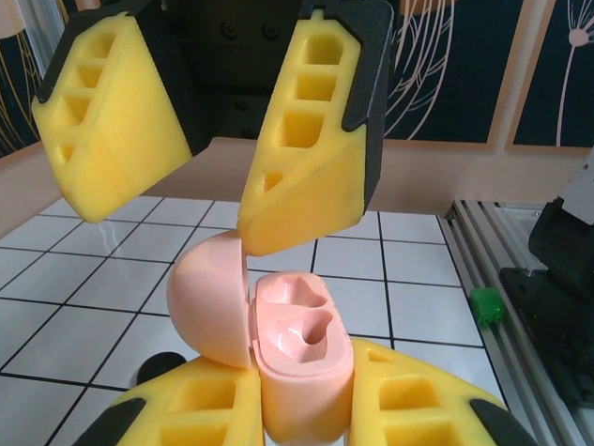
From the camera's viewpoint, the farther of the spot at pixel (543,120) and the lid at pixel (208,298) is the spot at pixel (543,120).
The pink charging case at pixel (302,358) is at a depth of 0.076 m.
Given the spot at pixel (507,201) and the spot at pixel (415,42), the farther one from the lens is the spot at pixel (507,201).
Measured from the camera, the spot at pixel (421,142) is 0.656 m away.
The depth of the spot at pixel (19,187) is 0.614 m.
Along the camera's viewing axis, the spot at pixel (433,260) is 0.535 m out.
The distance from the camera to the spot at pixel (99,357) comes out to 0.390 m.
